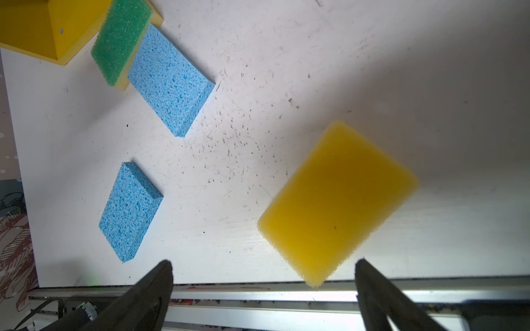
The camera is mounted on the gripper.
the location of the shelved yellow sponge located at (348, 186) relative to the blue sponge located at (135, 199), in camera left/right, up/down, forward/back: 24 centimeters to the right, 3 centimeters up and 12 centimeters back
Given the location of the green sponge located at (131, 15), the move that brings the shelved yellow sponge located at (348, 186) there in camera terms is 23 centimeters to the left, 19 centimeters up and 10 centimeters forward.
